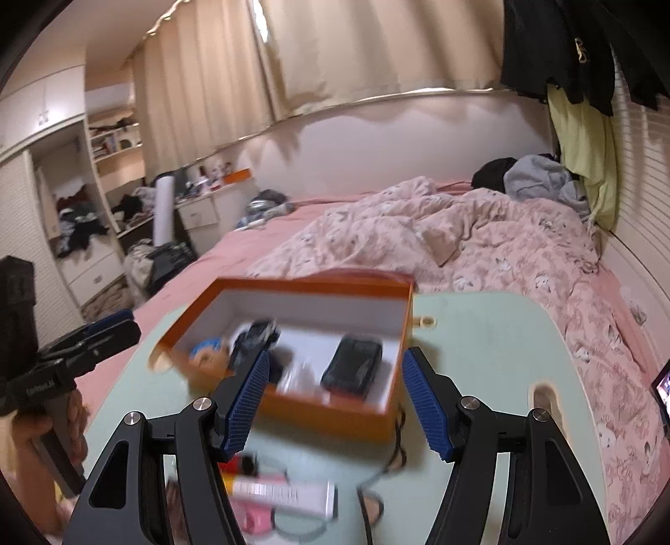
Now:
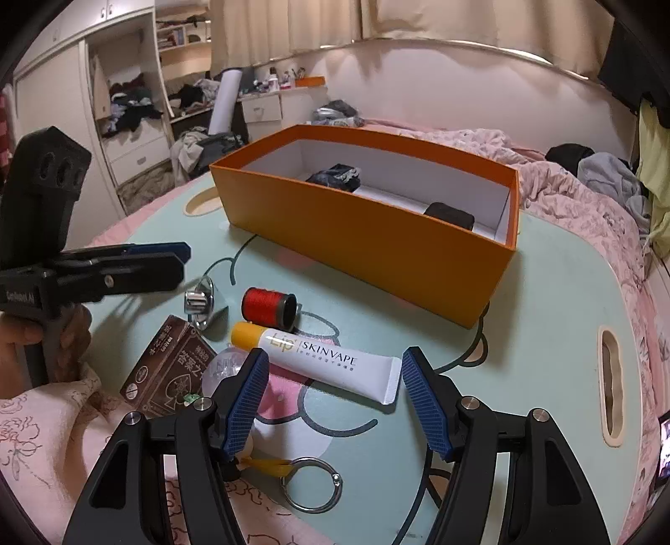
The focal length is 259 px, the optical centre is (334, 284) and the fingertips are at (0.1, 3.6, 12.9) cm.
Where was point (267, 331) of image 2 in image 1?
[236, 479]
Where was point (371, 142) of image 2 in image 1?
[284, 287]
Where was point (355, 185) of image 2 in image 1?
[275, 338]
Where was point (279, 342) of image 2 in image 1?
[246, 488]
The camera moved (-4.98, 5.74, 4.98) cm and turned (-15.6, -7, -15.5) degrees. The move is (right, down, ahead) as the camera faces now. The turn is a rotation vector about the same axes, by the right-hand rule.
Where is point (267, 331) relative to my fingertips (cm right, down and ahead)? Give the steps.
In image 1: (236, 479)
Lens distortion: too large to triangulate
Depth ≈ 13.6 cm
Right of the camera ≈ -3.6 cm
Down from the camera ≈ 2.6 cm
From the fingertips = (right, down, depth) - fingertips = (-3.6, 2.6, 13.6) - (0.1, 3.6, 12.9) = (-3.7, -1.0, 0.7) cm
Between the fingers? maybe
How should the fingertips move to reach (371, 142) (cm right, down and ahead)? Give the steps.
In image 1: (284, 287)
Lens distortion: too large to triangulate
Depth ≈ 22.6 cm
Right of the camera ≈ 3.7 cm
Down from the camera ≈ -14.1 cm
From the fingertips = (right, down, depth) - fingertips = (3.7, -14.1, 22.6) - (0.1, 3.6, 12.9) = (3.6, -17.7, 9.7) cm
Between the fingers? no
